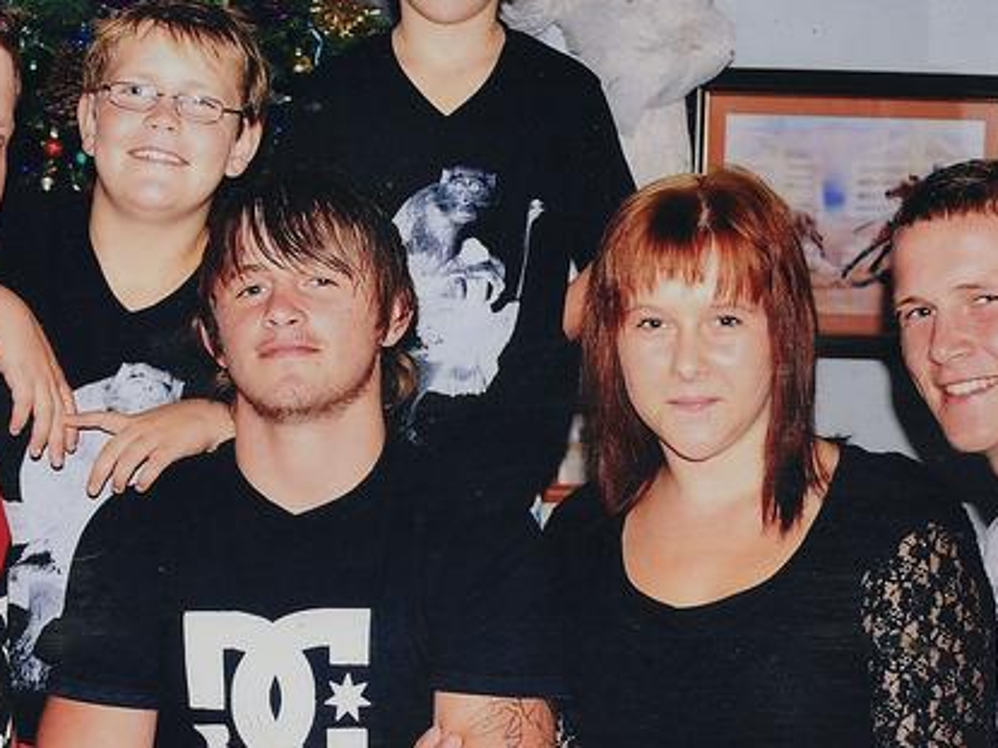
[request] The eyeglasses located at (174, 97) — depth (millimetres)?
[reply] 2021
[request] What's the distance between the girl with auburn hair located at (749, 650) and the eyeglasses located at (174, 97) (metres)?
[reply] 0.678
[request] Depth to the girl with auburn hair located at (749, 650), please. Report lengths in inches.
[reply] 80.1
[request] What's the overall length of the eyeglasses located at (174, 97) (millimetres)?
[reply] 127
